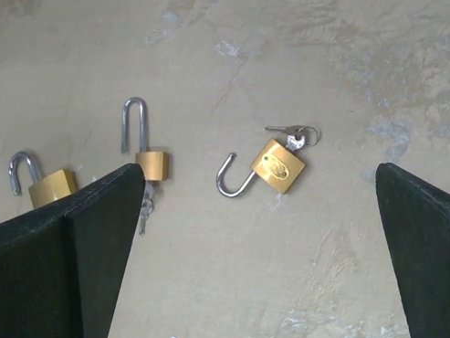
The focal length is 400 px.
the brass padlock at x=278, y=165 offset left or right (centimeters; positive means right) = 1.4
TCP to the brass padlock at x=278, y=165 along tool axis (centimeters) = 9.7
